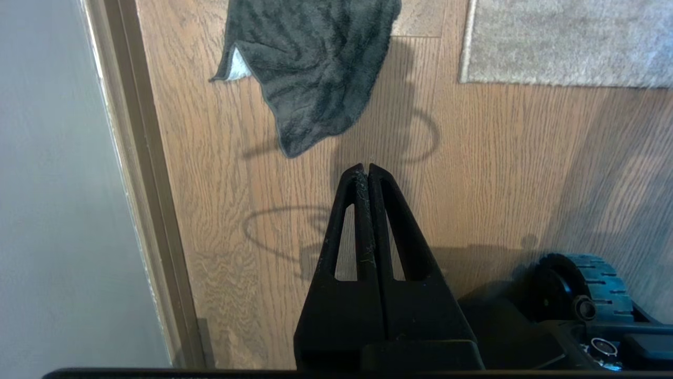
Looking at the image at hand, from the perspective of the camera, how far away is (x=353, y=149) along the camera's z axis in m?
0.483

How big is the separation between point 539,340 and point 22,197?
0.518 metres

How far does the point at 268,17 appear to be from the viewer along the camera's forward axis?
41.2cm

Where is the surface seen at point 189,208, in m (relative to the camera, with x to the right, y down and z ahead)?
(-0.228, 0.020, 0.525)

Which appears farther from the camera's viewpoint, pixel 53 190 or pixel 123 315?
pixel 123 315

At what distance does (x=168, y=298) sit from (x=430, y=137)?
458mm

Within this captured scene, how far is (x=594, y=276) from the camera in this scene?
1.454ft

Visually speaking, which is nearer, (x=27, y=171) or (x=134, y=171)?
(x=27, y=171)

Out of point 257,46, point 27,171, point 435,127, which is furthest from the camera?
point 435,127

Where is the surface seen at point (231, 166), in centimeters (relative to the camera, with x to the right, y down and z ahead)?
(-15.4, -4.3, 49.6)

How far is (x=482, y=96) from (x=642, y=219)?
327 mm

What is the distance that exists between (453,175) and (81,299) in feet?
1.588

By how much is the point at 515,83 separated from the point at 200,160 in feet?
1.454

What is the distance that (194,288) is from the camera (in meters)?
0.591

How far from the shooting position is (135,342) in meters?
0.474

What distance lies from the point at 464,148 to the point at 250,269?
38.6 centimetres

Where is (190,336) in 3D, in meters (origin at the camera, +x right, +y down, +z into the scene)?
(-0.258, 0.247, 0.597)

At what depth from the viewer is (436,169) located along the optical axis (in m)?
0.492

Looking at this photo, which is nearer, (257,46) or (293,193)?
(257,46)

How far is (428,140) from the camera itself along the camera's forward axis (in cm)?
47.6

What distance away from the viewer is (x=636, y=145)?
1.546ft

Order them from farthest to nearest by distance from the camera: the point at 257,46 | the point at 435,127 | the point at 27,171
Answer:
the point at 435,127 > the point at 257,46 > the point at 27,171

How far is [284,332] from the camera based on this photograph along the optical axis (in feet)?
2.065
